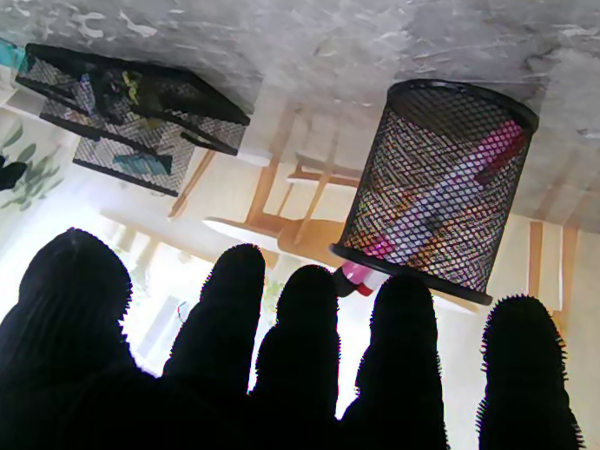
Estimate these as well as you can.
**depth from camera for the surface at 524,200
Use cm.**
43.0

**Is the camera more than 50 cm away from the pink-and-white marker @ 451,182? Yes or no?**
no

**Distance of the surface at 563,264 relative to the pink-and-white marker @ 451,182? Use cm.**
30.0

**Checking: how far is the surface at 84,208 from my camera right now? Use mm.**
867

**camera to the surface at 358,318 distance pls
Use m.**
0.539

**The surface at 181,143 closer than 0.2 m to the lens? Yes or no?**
no

